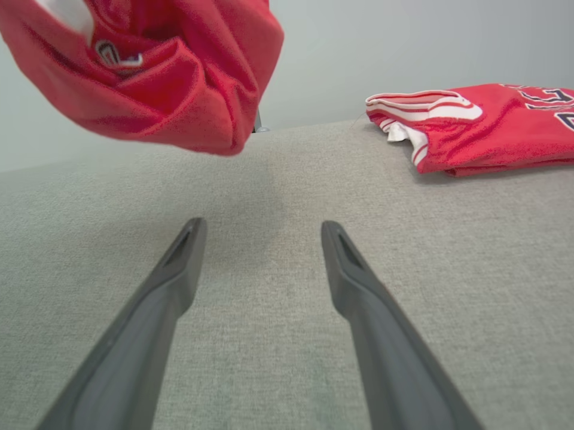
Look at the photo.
[INFO] the surface at (x=512, y=276) depth estimate: 18.5 cm.
[INFO] the surface at (x=517, y=82)/the surface at (x=342, y=329) farther from lens: The surface at (x=517, y=82).
[INFO] measured distance the jersey at (x=495, y=125) to the surface at (x=438, y=91): 8.5 cm.
